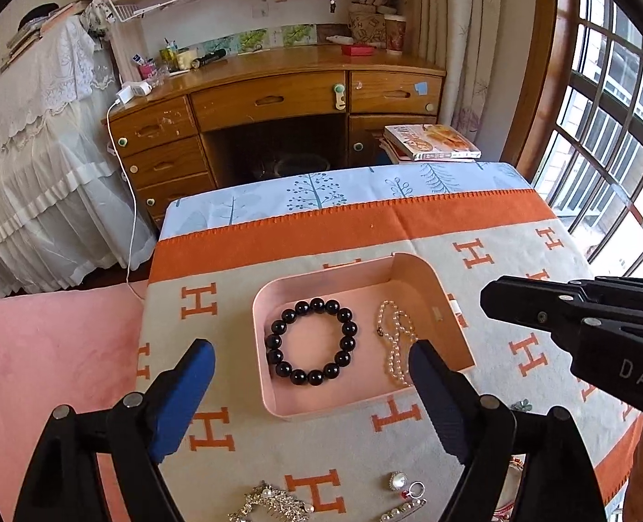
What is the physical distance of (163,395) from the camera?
0.226 ft

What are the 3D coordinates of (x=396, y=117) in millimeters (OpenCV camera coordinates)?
(264, -499, 866)

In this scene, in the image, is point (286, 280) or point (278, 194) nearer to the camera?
point (286, 280)

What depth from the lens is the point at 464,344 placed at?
0.214m

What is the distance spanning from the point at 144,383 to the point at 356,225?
0.323 m

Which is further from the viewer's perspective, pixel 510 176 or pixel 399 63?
pixel 399 63

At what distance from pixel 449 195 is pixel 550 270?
19.9 cm

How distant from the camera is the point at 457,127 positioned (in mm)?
880

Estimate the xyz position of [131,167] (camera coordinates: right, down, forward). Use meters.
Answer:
(-0.698, -0.355, 0.829)

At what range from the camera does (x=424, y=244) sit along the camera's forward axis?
1.124ft

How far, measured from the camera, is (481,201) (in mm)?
392

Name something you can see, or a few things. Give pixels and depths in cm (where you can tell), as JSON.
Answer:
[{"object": "pearl necklace", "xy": [395, 342]}, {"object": "orange-and-cream blanket", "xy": [515, 242], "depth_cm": 34.0}, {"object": "pearl pin", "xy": [396, 513]}, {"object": "silver hair comb", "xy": [266, 518]}, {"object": "black bead bracelet", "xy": [312, 340]}, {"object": "round pearl stud", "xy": [397, 480], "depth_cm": 18.1}]

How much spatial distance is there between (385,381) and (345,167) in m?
0.921

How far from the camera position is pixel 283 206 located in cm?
39.7

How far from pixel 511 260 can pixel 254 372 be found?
0.350 meters

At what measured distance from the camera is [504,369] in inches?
9.35

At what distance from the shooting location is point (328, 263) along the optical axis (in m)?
0.329

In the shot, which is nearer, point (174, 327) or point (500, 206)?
point (174, 327)
